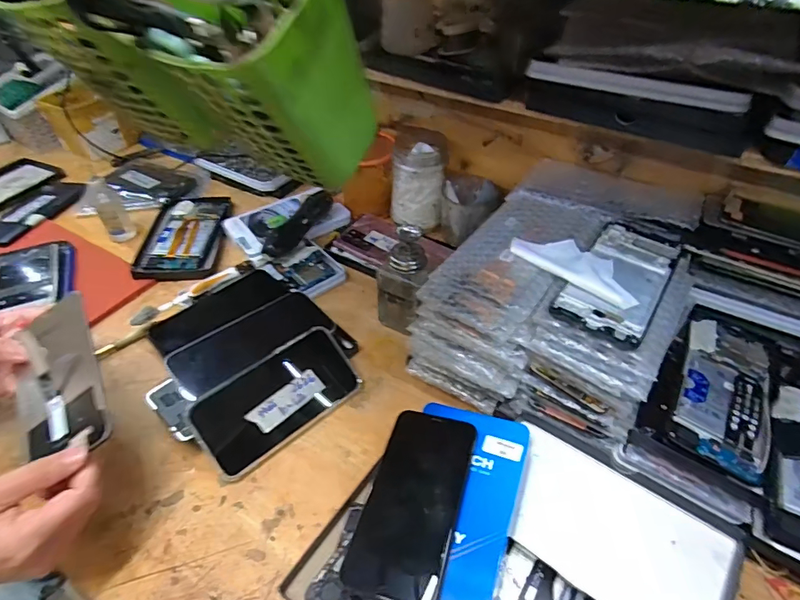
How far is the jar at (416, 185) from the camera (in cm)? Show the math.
Opposite edges: (424, 128), (411, 225)
Actual size ≈ 13.5 cm
Size in pixels = √((424 - 411)² + (225 - 128)²) = 98 px
Focal length ≈ 460 px
Depth = focal length × actual size / size in pixels = 460 × 13.5 / 98 = 63.4 cm
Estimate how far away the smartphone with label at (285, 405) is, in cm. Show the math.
Opposite edges: (203, 448), (342, 350)
Actual size ≈ 16.2 cm
Size in pixels = √((342 - 203)² + (448 - 350)²) = 170 px
Depth = focal length × actual size / size in pixels = 460 × 16.2 / 170 = 43.8 cm
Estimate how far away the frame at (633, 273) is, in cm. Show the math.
Opposite edges: (635, 233), (592, 332)
Actual size ≈ 9.6 cm
Size in pixels = √((635 - 592)² + (332 - 233)²) = 108 px
Depth = focal length × actual size / size in pixels = 460 × 9.6 / 108 = 40.9 cm
